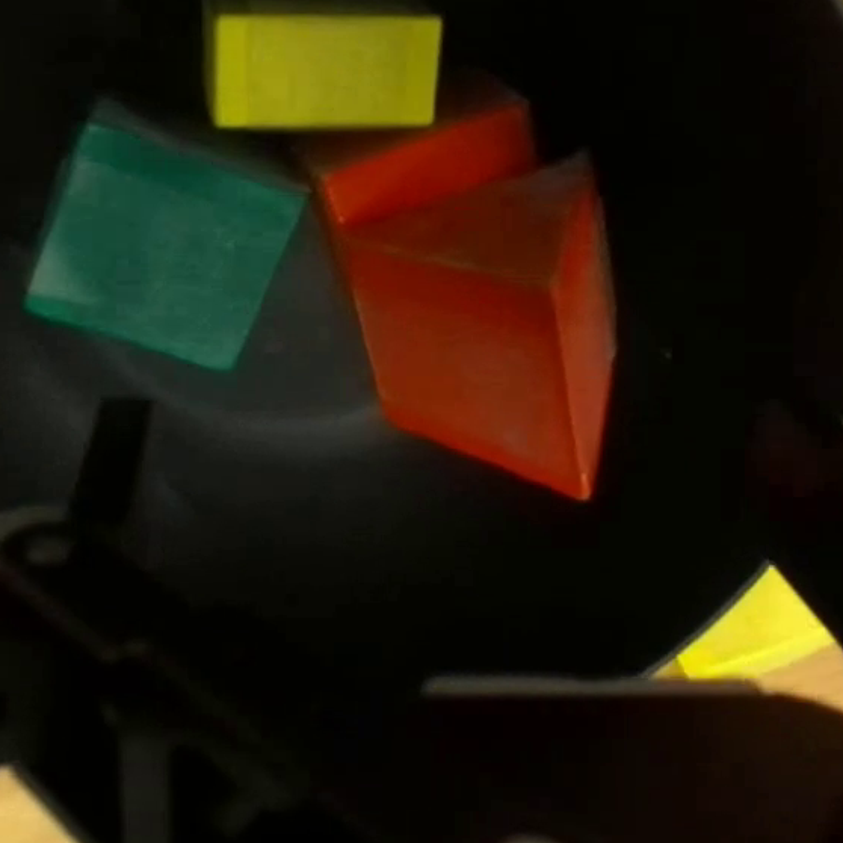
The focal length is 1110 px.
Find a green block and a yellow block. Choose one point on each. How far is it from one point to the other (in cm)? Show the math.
Green block: pixel (177, 206), depth ≈ 18.9 cm
Yellow block: pixel (325, 50), depth ≈ 17.6 cm
Difference in the image plane ≈ 3.4 cm
Depth difference = 18.9 - 17.6 = 1.3 cm
Distance = √(difference in the image plane² + depth difference²) = √(3.4² + 1.3²) = 3.6 cm
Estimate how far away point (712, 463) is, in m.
0.199
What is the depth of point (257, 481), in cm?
23.6
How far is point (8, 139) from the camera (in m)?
0.195
